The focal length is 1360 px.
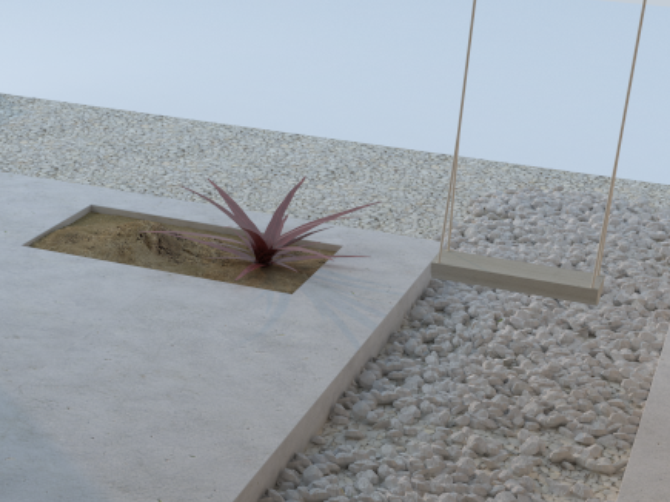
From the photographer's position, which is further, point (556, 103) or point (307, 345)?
point (556, 103)

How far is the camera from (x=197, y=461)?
132 inches

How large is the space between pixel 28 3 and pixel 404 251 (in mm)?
9648

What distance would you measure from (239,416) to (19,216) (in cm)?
183

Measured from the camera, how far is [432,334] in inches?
177

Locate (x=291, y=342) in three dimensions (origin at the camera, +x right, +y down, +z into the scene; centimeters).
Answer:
(-13, 28, 412)

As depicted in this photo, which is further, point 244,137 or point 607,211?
point 244,137

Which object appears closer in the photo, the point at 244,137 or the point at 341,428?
the point at 341,428

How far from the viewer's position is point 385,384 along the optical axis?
409 cm

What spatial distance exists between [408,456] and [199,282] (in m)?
1.19

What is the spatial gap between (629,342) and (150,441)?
1807mm

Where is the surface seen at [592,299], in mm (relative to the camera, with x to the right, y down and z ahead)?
(694, 137, 3800)

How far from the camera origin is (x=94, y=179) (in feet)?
19.6

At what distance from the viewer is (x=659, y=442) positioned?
12.5 ft

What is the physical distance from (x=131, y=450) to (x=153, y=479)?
0.53 ft

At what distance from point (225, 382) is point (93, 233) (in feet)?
4.33

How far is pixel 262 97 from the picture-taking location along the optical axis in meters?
10.5

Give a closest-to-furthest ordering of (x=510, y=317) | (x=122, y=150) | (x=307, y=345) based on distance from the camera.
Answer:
(x=307, y=345)
(x=510, y=317)
(x=122, y=150)

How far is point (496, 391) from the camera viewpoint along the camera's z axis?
4165mm

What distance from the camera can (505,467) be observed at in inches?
146

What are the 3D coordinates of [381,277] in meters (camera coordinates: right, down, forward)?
(0.16, 0.09, 4.72)

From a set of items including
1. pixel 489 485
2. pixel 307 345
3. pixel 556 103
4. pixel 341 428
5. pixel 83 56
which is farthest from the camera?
pixel 83 56

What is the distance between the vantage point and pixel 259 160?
21.1ft
